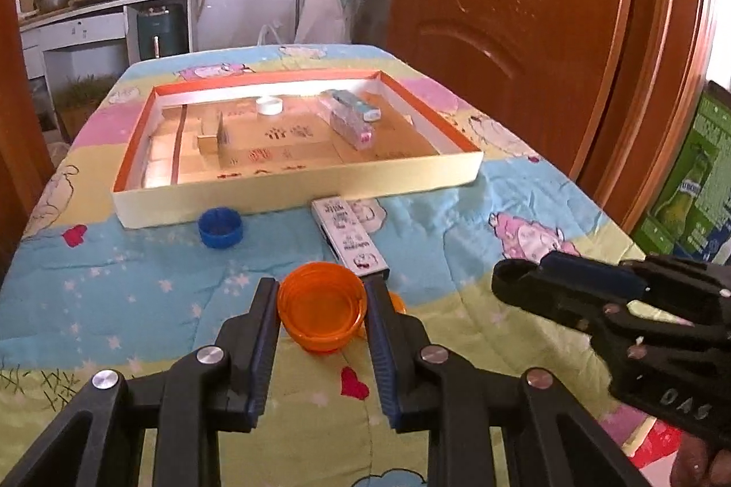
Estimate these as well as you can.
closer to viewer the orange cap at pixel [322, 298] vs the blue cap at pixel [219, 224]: orange cap
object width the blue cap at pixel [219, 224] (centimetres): 3.0
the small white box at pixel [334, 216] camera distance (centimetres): 24.2
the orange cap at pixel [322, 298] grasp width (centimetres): 3.0
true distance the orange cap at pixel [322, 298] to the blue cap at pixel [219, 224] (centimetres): 13.3
